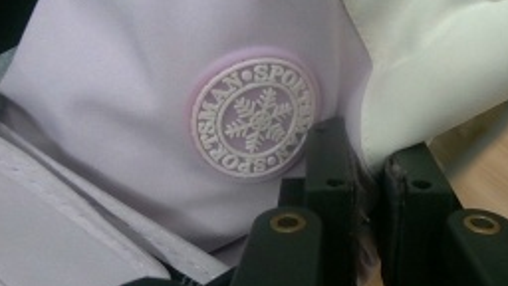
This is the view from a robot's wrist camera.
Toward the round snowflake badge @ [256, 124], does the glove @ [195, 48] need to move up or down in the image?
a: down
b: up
a
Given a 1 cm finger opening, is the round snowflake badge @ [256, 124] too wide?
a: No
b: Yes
b
